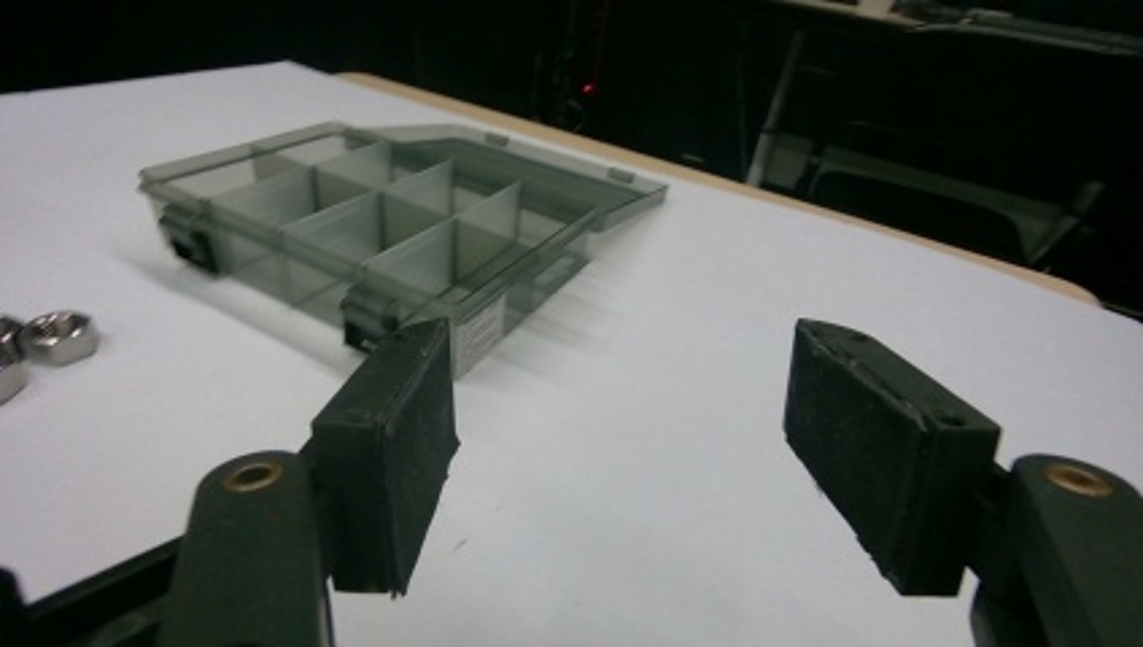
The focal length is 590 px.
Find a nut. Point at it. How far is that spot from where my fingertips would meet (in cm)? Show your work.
Where the fingertips would meet: at (616, 356), depth ≈ 11.2 cm
Nut: at (57, 335), depth ≈ 23.0 cm
Forward = object depth − fingertip depth = 23.0 − 11.2 = 11.8 cm
Right of the fingertips ≈ -21.2 cm
Down from the fingertips ≈ -0.1 cm
Total distance = √(forward² + right² + down²) = √(11.8² + (-21.2)² + (-0.1)²) = 24.3 cm
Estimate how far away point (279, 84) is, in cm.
57.1
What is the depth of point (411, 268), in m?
0.272
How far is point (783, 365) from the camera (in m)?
0.300
